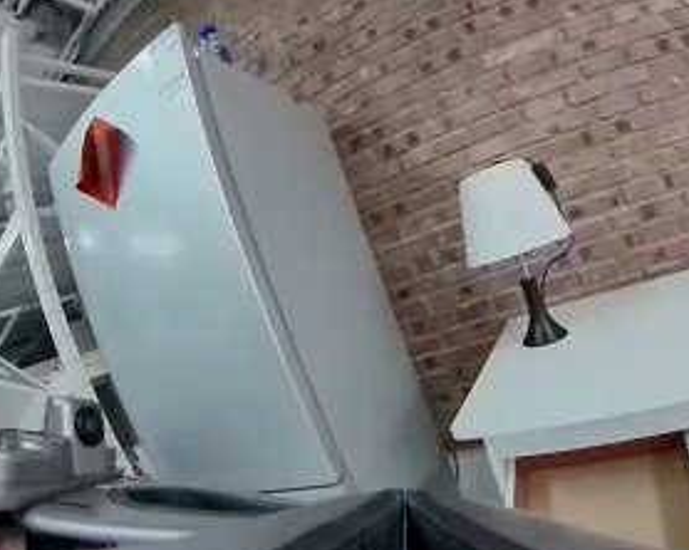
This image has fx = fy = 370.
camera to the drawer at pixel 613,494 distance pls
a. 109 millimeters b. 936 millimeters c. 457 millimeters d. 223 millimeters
c
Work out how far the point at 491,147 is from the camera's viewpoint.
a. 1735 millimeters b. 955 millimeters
b
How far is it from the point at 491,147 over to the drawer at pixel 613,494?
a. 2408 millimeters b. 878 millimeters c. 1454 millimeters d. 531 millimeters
b
